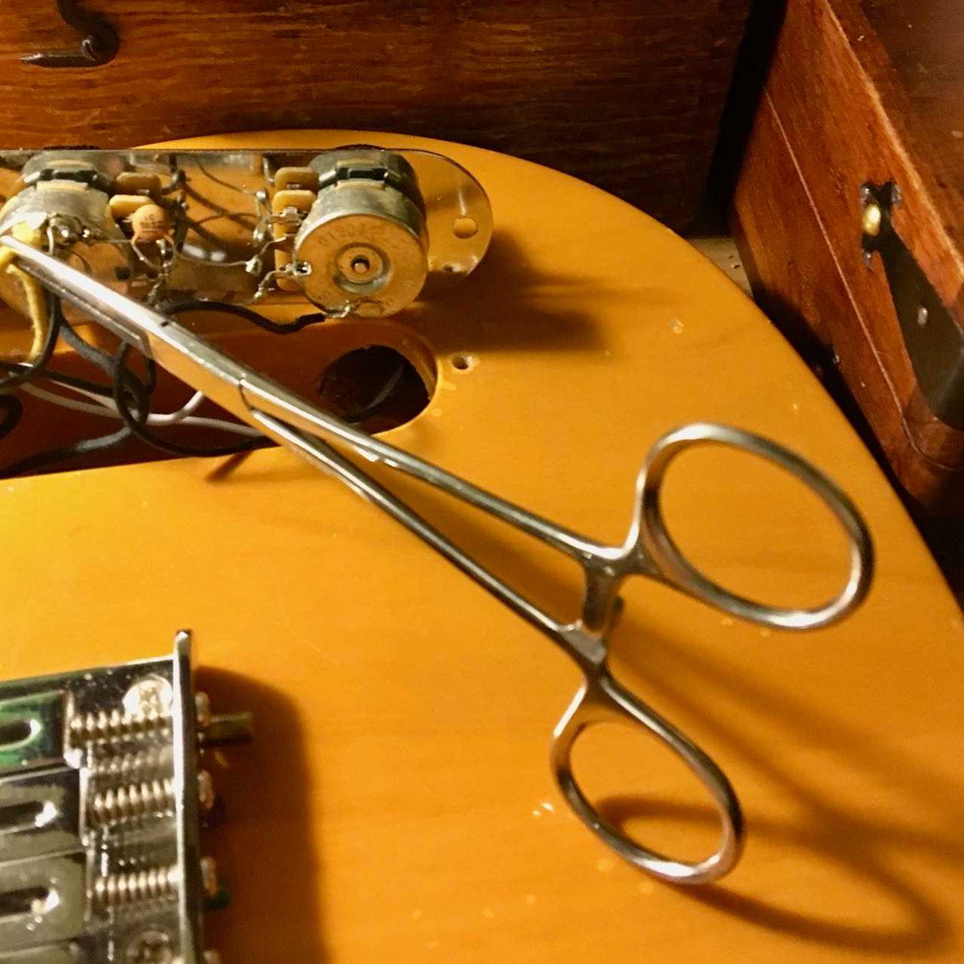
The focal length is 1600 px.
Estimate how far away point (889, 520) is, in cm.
28.1
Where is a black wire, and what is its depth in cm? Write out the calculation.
Location: (240, 313)
Edges: (161, 306), (325, 319)
Size in pixels = sqrt((325 - 161)^2 + (319 - 306)^2) = 165 px
Actual size: about 3.1 cm
Distance from the camera = focal length * actual size / size in pixels = 1600 * 3.1 / 165 = 30.1 cm
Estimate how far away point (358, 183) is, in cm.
28.6
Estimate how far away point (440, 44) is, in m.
0.33
